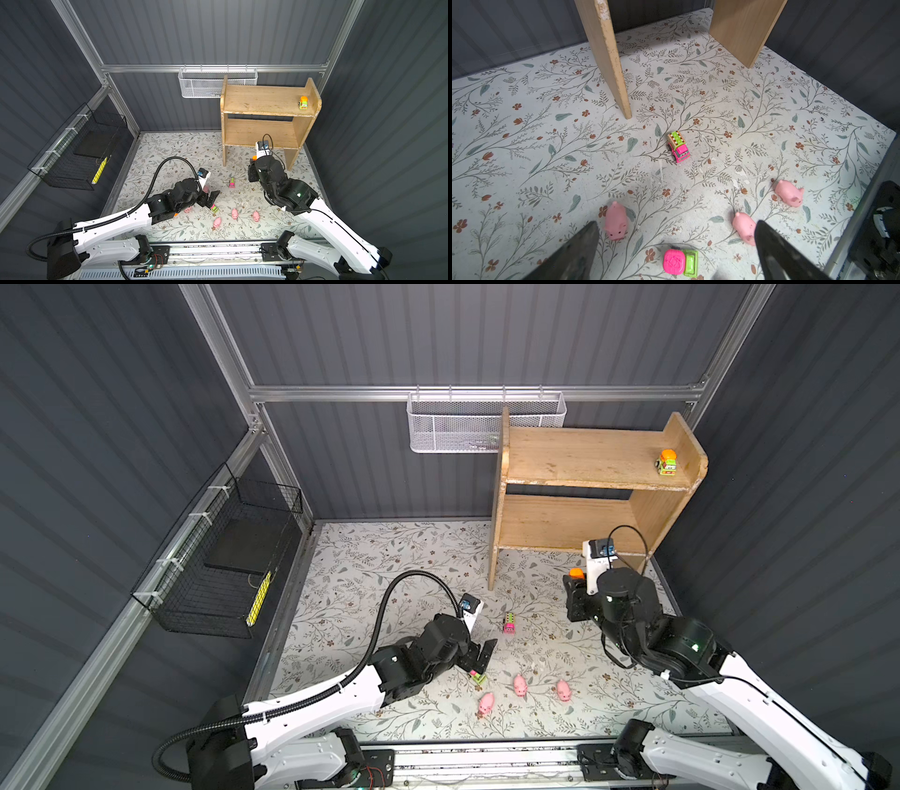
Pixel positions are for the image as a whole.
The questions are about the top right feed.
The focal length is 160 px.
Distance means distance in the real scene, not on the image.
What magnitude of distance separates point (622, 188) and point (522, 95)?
0.311m

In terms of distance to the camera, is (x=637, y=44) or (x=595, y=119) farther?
(x=637, y=44)

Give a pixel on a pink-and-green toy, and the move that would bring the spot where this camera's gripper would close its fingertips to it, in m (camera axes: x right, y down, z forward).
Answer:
(680, 262), offset (0.005, 0.096, 0.109)

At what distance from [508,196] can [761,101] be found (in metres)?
0.546

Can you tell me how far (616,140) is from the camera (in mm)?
318

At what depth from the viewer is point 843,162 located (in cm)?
34.1

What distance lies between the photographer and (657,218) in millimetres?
256

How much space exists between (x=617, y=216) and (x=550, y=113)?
26.0 cm

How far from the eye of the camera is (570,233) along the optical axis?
0.236m

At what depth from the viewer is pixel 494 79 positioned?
362 mm

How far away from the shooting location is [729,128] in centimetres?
35.8

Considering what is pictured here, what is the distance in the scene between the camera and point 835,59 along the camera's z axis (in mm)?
458

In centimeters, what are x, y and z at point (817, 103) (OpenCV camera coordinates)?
(38.2, -9.2, 42.5)

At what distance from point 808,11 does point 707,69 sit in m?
0.331

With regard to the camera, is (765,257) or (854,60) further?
(854,60)

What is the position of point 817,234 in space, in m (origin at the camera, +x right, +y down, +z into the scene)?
(0.240, 0.151, 0.267)

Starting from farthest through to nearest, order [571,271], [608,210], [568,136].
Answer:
[568,136]
[608,210]
[571,271]

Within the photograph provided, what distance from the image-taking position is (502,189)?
10.05 inches
